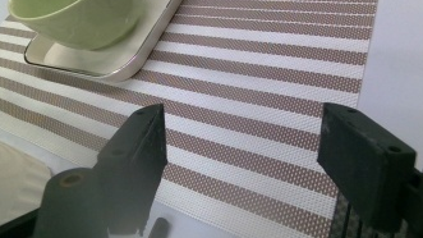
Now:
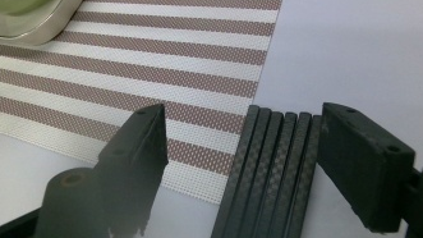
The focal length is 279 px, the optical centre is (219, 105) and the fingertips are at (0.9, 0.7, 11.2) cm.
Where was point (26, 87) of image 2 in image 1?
[106, 123]
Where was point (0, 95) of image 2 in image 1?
[83, 129]
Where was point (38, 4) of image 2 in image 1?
[116, 41]
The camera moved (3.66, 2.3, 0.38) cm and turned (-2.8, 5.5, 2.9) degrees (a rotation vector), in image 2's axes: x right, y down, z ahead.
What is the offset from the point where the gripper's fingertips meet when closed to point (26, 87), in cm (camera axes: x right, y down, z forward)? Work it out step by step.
Same point in image 1: (106, 123)
Lens distortion: small
Without the rotation = (106, 123) rotated by (2.8, -5.5, -2.9) degrees = (75, 116)
Shift in x = 75 - 26 = 49 px
Pixels from centre = 75 - 219 = -144 px
Depth = (focal length · move right - pixels from centre · move ahead) / shift = (279 · 3.66 - (-144) · 0.38) / 49 = (1021.14 - (-54.72)) / 49 = 1075.86 / 49 = 22.0 cm
Right of the camera ≈ -15.4 cm
Down from the camera ≈ -1.4 cm
Offset = (right, down, depth) - fingertips = (-15.4, -1.4, 22.0) - (0.9, 0.7, 11.2) = (-16.3, -2.1, 10.8) cm
Is that point where the fingertips would close? no
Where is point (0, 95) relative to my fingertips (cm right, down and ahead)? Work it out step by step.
Same point in image 1: (83, 129)
Lens distortion: small
Without the rotation = (83, 129) rotated by (2.8, -5.5, -2.9) degrees = (50, 124)
Shift in x = 50 - 0 = 50 px
Pixels from centre = 50 - 219 = -169 px
Depth = (focal length · move right - pixels from centre · move ahead) / shift = (279 · 3.66 - (-169) · 0.38) / 50 = (1021.14 - (-64.22)) / 50 = 1085.36 / 50 = 21.7 cm
Right of the camera = (x - centre x) · depth / focal length = (0 - 219) · 21.7 / 279 = -17.0 cm
Down from the camera = (y - centre y) · depth / focal length = (95 - 105) · 21.7 / 279 = -0.8 cm
Offset = (right, down, depth) - fingertips = (-17.0, -0.8, 21.7) - (0.9, 0.7, 11.2) = (-17.9, -1.5, 10.5) cm
Is that point where the fingertips would close? no
